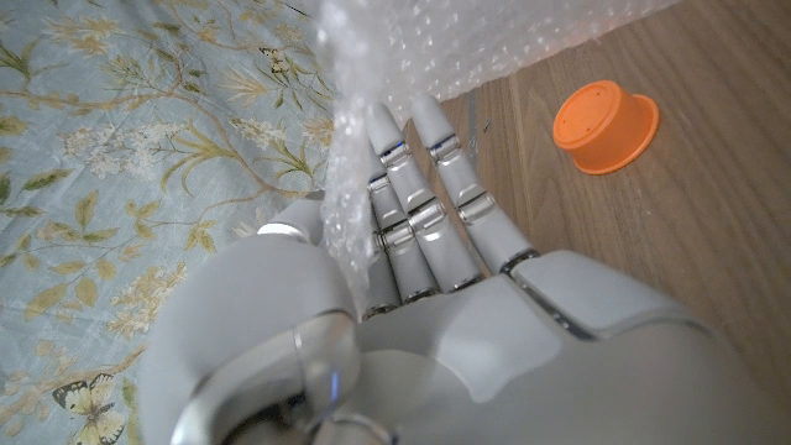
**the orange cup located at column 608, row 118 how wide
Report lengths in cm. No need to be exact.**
6cm.

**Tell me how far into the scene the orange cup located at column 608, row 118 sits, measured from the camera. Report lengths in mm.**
185mm.

